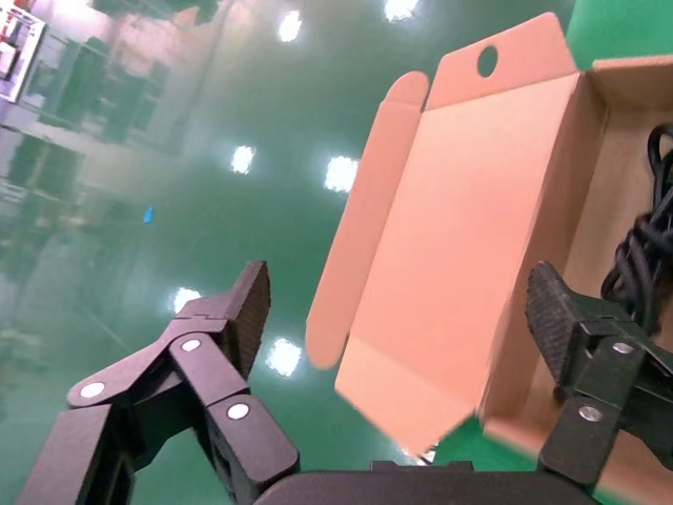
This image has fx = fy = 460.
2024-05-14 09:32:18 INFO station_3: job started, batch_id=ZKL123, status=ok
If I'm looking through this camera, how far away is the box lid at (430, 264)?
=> 14 inches
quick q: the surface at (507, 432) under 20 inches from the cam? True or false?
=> true
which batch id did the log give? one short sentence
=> The batch id is ZKL123.
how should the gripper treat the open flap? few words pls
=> Push gently, don't crease it.
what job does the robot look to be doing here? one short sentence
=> It seems to be packing or unpacking a cardboard box.
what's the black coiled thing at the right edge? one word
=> Cable
